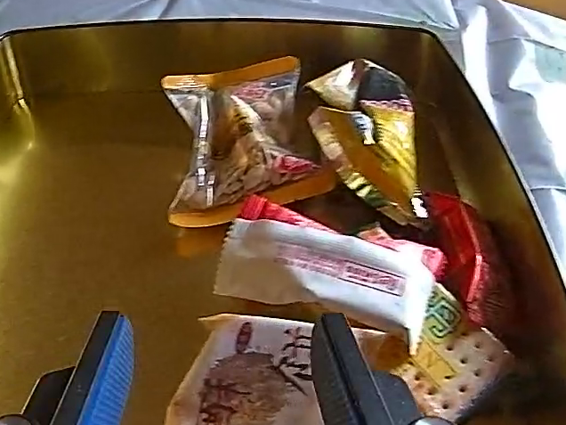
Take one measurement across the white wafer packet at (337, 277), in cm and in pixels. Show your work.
True span ≈ 8.6 cm
Endpoints: (222, 244), (427, 304)
Span in the image = √((427 - 222)² + (304 - 244)²) = 214 px
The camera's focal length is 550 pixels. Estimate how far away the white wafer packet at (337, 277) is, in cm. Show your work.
Depth = focal length × true span / span in the image = 550 × 8.6 / 214 = 22.1 cm
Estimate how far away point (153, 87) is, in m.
0.34
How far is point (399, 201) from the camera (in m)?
0.25
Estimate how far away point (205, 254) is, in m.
0.26
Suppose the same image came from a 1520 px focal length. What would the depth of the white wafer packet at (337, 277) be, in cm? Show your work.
Depth = focal length × true span / span in the image = 1520 × 8.6 / 214 = 61.1 cm
